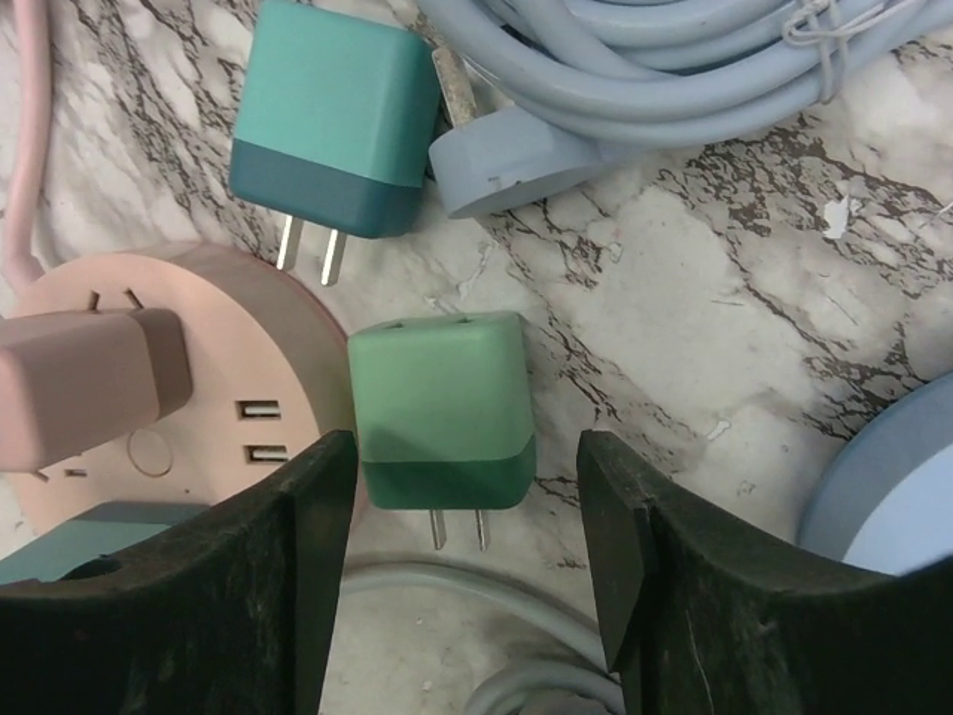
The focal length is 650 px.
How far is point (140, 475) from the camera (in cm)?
17.6
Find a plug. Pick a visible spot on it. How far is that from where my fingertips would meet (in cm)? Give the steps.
Where the fingertips would meet: pixel (467, 441), depth ≈ 14.9 cm
Plug: pixel (442, 398), depth ≈ 15.2 cm
Forward = object depth - fingertip depth = 15.2 - 14.9 = 0.3 cm
Right of the fingertips ≈ -0.6 cm
Down from the fingertips ≈ -1.0 cm
Straight-line distance = √(forward² + right² + down²) = √(0.3² + (-0.6)² + (-1.0)²) = 1.2 cm
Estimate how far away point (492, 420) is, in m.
0.150
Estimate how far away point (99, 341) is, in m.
0.136
